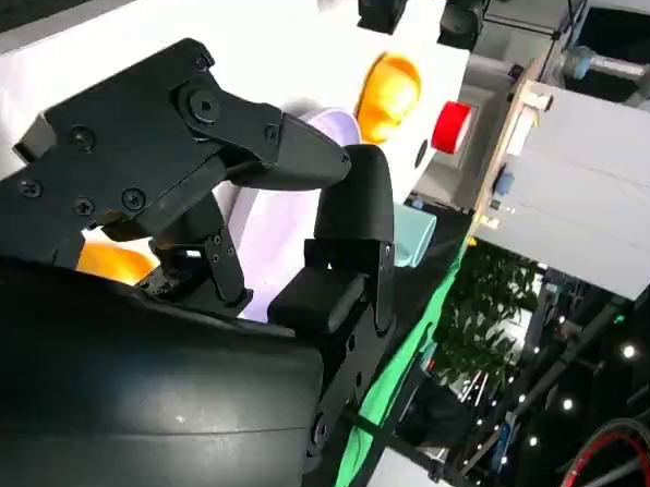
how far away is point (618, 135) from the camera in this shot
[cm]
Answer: About 211.9 centimetres from the camera.
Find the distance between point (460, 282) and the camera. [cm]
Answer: Roughly 416.9 centimetres from the viewpoint.
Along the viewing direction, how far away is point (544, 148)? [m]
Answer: Approximately 2.291 metres.
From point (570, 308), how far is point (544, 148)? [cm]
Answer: Straight line: 321.6 centimetres.
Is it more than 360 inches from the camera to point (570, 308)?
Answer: No
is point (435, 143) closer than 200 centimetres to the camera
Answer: Yes
